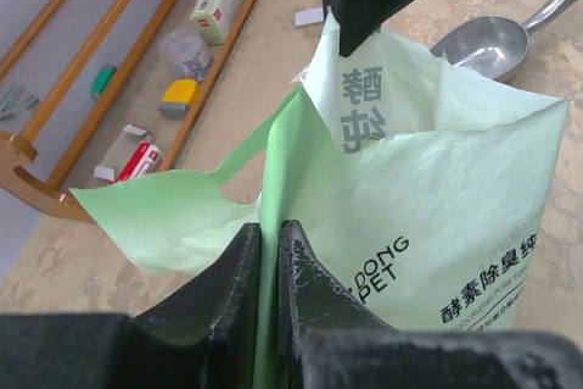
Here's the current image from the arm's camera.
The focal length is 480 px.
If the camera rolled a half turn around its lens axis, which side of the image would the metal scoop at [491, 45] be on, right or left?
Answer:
Left.
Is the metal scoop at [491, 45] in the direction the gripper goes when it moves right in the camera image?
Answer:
Yes.
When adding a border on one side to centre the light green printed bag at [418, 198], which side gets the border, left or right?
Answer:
Right.
